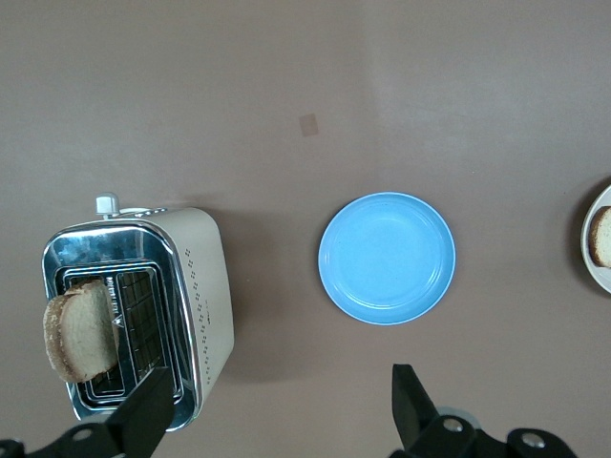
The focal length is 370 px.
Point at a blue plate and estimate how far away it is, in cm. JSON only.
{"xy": [387, 255], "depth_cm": 55.2}
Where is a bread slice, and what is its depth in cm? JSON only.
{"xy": [81, 338], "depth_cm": 37.6}
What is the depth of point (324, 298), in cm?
57.4
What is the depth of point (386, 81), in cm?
52.2
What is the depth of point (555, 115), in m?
0.522
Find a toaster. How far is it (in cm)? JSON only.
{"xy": [158, 258], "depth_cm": 38.4}
